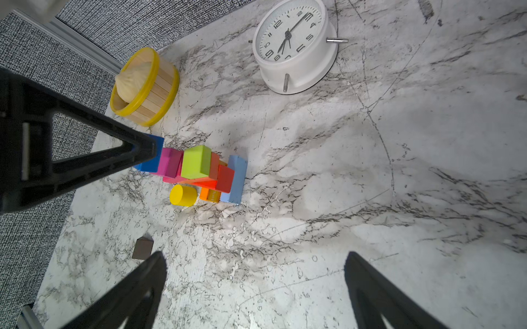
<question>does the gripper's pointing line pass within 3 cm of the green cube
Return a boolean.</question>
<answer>false</answer>
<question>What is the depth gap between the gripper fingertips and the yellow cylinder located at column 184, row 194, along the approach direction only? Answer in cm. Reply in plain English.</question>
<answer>Looks like 16.9 cm.</answer>
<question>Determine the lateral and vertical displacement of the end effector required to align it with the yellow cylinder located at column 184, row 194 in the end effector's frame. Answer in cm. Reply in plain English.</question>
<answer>Move the gripper 10.8 cm to the left and 8.6 cm down.</answer>
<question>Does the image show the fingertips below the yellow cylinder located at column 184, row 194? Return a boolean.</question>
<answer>True.</answer>
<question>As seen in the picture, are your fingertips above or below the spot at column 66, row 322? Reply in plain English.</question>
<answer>The fingertips appear above the spot at column 66, row 322 in the picture.</answer>
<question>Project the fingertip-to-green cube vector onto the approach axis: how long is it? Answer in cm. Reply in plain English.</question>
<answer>12.0 cm ahead.</answer>
